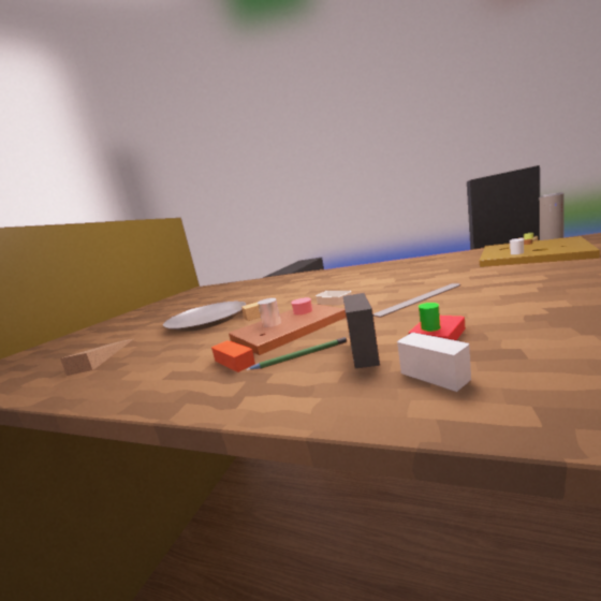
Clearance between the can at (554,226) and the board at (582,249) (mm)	44
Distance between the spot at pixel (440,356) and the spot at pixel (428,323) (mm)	102
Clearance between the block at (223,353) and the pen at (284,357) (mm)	12
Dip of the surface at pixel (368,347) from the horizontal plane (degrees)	90
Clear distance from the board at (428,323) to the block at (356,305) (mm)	46
